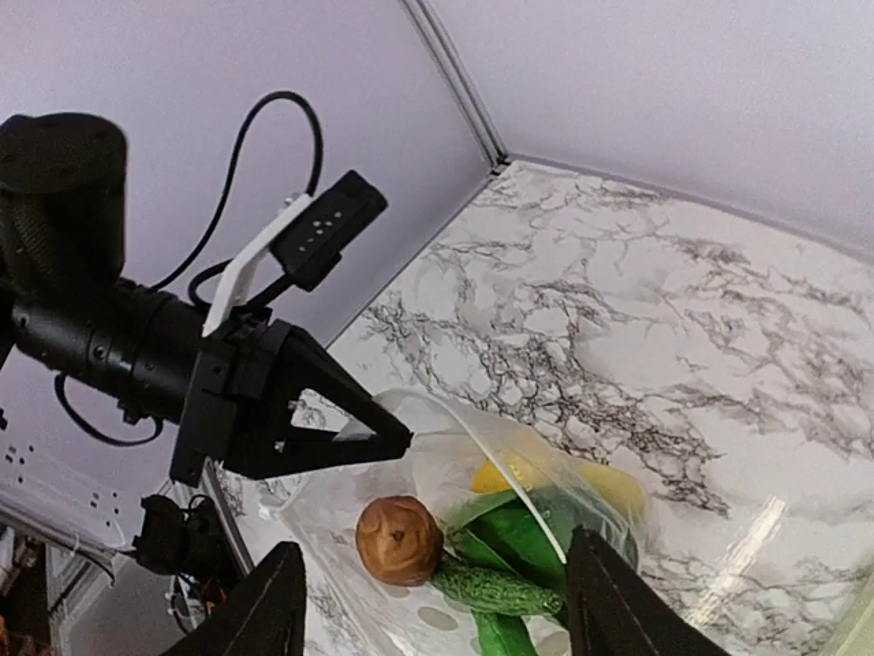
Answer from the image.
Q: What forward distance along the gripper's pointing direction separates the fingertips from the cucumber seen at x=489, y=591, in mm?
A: 84 mm or so.
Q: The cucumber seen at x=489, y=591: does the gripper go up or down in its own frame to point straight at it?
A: Go down.
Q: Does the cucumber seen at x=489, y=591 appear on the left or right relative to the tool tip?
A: The cucumber seen at x=489, y=591? right.
